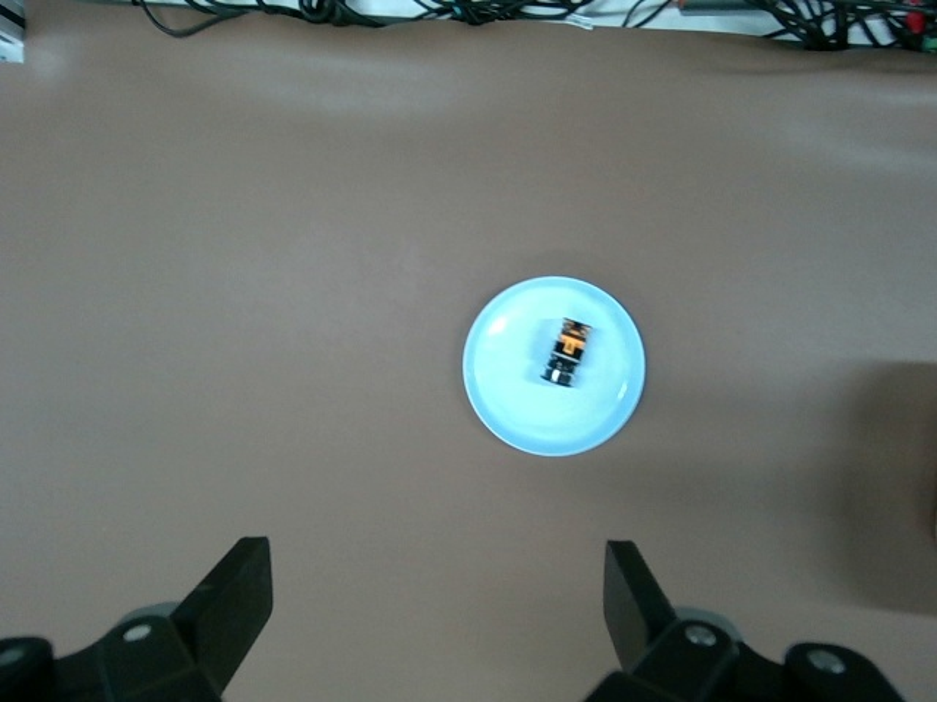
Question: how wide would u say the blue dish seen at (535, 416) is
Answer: 187 mm, roughly.

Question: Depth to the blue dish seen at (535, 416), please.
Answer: Roughly 598 mm.

